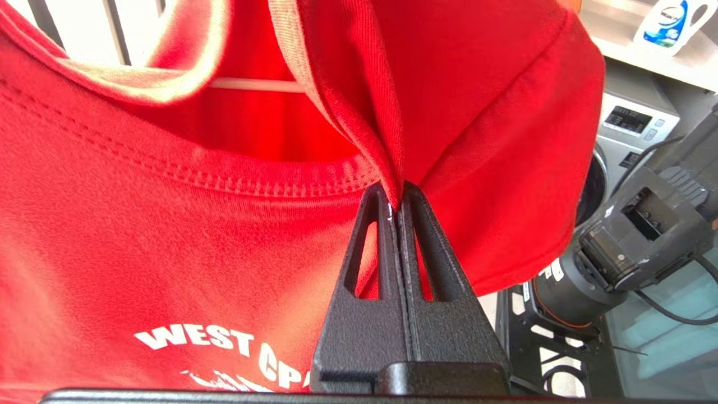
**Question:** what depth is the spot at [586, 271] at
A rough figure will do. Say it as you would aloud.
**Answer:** Eighteen inches

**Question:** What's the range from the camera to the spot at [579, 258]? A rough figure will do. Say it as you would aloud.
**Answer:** Eighteen inches

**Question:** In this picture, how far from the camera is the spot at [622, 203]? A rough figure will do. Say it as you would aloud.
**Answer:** Fifteen inches

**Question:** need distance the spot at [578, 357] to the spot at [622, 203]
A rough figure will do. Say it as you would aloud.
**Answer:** Nine inches

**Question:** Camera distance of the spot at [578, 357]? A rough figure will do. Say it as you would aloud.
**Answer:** Nineteen inches

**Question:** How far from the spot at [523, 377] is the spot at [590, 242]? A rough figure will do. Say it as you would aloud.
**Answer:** Seven inches

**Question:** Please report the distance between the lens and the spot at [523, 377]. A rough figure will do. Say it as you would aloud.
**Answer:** Eighteen inches

